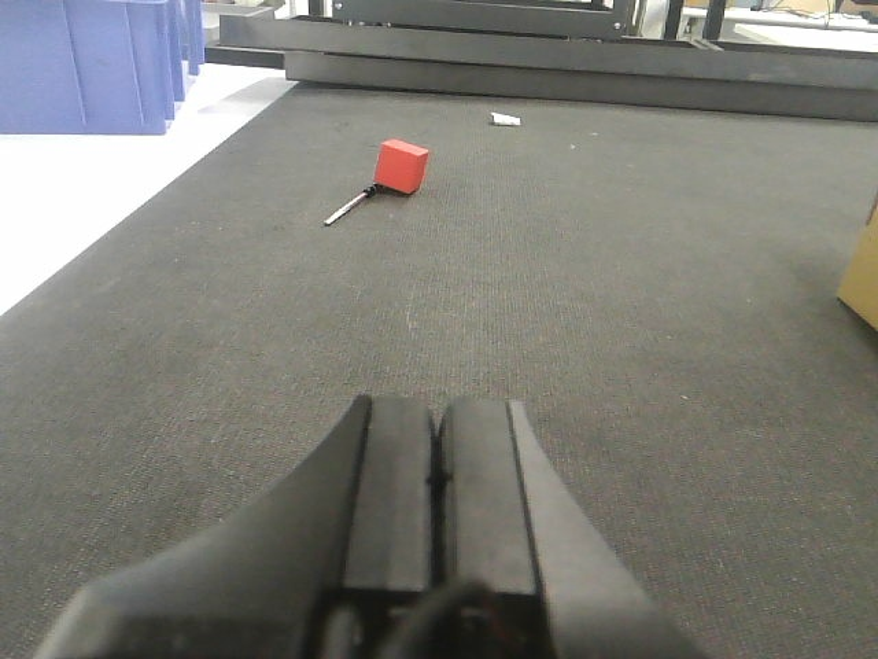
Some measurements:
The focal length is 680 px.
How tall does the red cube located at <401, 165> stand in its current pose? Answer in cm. 4.0 centimeters.
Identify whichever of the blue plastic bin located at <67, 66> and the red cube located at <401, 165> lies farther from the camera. The blue plastic bin.
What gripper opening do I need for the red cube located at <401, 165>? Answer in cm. 4.2 centimeters.
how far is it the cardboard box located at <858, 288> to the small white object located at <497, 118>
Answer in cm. 49.6 centimeters.
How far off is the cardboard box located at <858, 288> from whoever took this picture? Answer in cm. 44.8 centimeters.
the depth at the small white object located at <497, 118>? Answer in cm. 84.9 centimeters.
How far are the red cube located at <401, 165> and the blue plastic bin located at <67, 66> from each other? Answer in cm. 45.8 centimeters.
